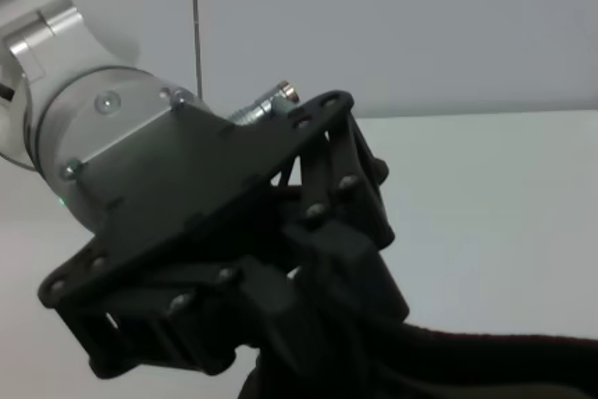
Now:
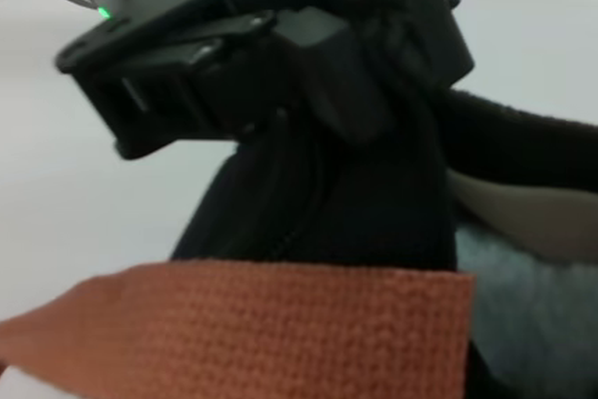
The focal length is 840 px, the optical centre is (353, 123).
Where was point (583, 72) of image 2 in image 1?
[573, 202]
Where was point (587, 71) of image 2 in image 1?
[577, 200]
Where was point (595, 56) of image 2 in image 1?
[584, 183]
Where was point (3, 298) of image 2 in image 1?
out of view
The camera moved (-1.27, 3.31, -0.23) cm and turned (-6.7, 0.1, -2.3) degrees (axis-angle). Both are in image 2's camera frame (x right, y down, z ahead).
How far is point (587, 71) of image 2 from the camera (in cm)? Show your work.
In image 1: (577, 200)
Lens distortion: small
Without the rotation = (577, 200) rotated by (6.7, -0.1, 2.3) degrees = (573, 110)
Parallax in y = 110 - 71 = 39 px
Pixels from centre = 110 - 123 = -13 px
Depth = (focal length * move down - pixels from centre * move ahead) / parallax = (840 * 3.31 - (-13) * (-0.23)) / 39 = (2780.4 - 2.99) / 39 = 2777.41 / 39 = 71.2 cm
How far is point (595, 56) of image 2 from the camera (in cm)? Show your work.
In image 1: (584, 183)
Lens distortion: small
Without the rotation = (584, 183) rotated by (6.7, -0.1, 2.3) degrees = (581, 94)
Parallax in y = 94 - 56 = 38 px
Pixels from centre = 94 - 123 = -29 px
Depth = (focal length * move down - pixels from centre * move ahead) / parallax = (840 * 3.31 - (-29) * (-0.23)) / 38 = (2780.4 - 6.67) / 38 = 2773.73 / 38 = 73.0 cm
